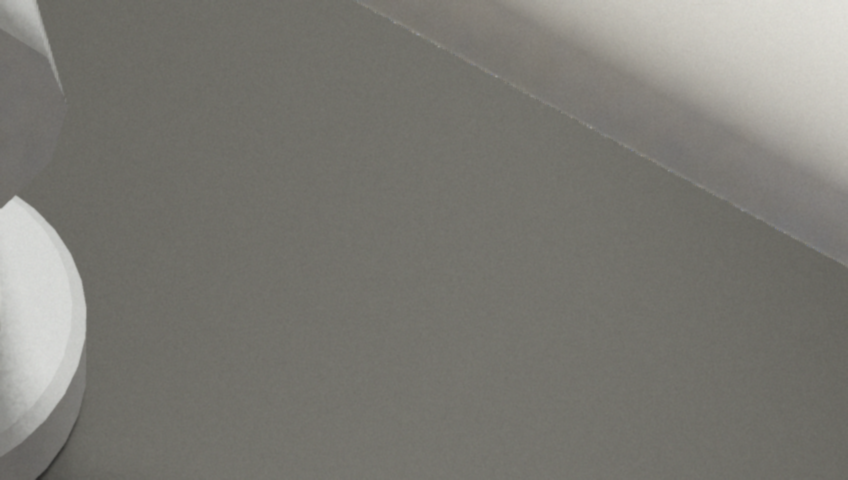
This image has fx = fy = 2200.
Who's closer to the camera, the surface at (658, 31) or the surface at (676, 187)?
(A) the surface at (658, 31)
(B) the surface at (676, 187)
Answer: (A)
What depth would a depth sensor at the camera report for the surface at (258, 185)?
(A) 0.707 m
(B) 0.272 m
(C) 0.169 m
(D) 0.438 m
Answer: (A)
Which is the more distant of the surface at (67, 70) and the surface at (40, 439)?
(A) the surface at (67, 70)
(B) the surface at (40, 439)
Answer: (A)
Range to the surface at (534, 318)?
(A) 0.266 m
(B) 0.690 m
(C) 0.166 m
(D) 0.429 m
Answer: (B)
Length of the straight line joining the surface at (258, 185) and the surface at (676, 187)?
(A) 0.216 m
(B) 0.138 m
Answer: (B)
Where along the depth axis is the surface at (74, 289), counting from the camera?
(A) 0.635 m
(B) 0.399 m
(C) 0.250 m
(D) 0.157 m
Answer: (A)
